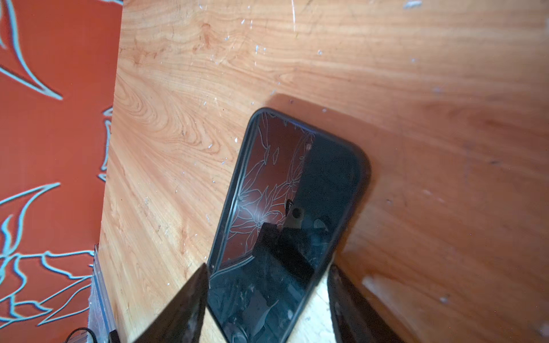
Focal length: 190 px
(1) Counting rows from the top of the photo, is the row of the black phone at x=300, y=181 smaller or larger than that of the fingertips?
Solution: smaller
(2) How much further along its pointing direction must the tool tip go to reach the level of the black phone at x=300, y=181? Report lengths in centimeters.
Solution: 2.3 cm
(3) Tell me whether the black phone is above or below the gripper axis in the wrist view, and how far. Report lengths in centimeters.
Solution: up 3.7 cm
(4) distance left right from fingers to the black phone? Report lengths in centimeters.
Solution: right 1.8 cm
